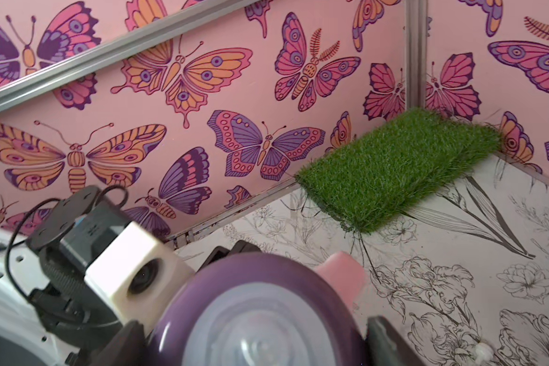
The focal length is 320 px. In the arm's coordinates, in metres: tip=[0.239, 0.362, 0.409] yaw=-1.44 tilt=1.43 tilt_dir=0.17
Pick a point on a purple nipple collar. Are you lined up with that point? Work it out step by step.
Purple nipple collar: pixel (253, 351)
Where the gripper would land if lowered vertically: (256, 339)
Gap right in the picture ≈ 0.001 m
Gap up in the picture ≈ -0.006 m
Picture right, in the arm's axes = (cos(yaw), sin(yaw)) = (cos(-1.44), sin(-1.44)) = (0.130, -0.991)
Picture up, in the arm's axes = (-sin(yaw), cos(yaw)) = (0.991, 0.130)
Move = gap right × picture right + gap up × picture up = 0.001 × (0.130, -0.991) + (-0.006) × (0.991, 0.130) = (-0.006, -0.002) m
Goal = tip + move = (0.239, 0.362) + (-0.006, -0.002) = (0.233, 0.360) m
Distance to move = √((-0.006)² + (-0.002)²) = 0.006 m
Lined up (within 0.02 m)? 0.006 < 0.02, so yes
